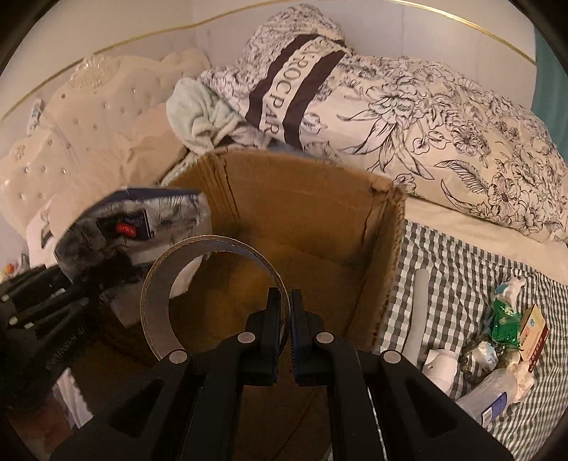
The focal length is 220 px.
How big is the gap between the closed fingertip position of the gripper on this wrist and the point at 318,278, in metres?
0.160

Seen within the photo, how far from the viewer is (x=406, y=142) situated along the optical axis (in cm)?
31.9

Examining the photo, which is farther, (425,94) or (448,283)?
(425,94)

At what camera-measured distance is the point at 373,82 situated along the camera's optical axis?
1.050ft

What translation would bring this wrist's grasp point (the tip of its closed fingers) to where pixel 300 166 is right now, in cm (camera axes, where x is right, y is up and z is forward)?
(1.5, 10.7, 8.0)

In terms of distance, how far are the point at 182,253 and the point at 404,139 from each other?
0.385 m

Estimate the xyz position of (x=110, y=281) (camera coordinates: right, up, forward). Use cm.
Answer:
(-12.6, -3.2, 12.1)

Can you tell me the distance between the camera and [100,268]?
110 millimetres

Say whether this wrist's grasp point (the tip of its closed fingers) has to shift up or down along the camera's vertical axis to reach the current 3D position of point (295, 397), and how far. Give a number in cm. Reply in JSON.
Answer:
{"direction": "down", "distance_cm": 13.2}

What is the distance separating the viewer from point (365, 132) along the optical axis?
1.094ft

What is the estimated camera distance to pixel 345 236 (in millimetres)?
247

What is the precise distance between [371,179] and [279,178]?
0.099 m

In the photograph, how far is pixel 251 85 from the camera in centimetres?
38.6

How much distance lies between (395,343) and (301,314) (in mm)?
197

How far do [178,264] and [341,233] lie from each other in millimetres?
179

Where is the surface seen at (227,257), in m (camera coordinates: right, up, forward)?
(-0.083, -0.029, 0.317)

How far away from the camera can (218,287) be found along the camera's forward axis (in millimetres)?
287

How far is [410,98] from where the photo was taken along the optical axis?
0.310m

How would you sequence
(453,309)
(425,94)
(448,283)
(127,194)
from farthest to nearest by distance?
1. (425,94)
2. (448,283)
3. (453,309)
4. (127,194)

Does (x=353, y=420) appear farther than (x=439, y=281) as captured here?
No

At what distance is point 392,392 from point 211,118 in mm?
641

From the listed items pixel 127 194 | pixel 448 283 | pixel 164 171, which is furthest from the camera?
pixel 164 171

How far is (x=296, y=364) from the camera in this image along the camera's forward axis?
0.068m

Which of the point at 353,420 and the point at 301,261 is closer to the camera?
the point at 353,420

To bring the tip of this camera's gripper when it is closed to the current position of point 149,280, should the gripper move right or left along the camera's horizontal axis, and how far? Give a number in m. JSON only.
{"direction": "left", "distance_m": 0.083}

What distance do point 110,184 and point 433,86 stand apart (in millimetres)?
765

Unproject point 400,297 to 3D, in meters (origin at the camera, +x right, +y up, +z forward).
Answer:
(0.156, -0.079, 0.256)
